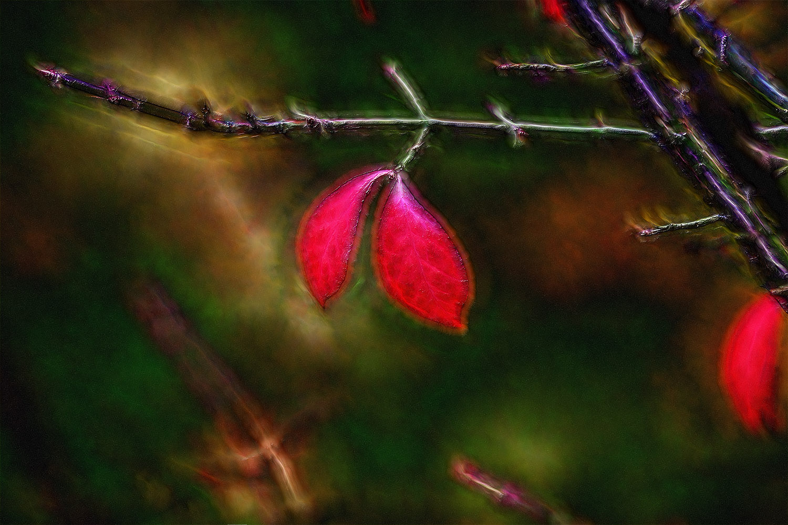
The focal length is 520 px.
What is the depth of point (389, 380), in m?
0.14
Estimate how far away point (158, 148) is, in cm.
13.8
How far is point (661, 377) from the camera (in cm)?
14.1
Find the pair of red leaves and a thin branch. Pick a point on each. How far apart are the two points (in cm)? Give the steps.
Pair of red leaves: pixel (395, 250), depth ≈ 11.0 cm
Thin branch: pixel (329, 123), depth ≈ 12.9 cm
Offset in the image plane ≈ 3.6 cm
Depth offset = 12.9 - 11.0 = 1.9 cm
Distance = √(offset in the image plane² + depth offset²) = √(3.6² + 1.9²) = 4.1 cm
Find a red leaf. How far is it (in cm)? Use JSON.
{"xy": [421, 260], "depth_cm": 10.9}
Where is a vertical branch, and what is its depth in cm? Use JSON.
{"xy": [217, 390], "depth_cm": 14.5}
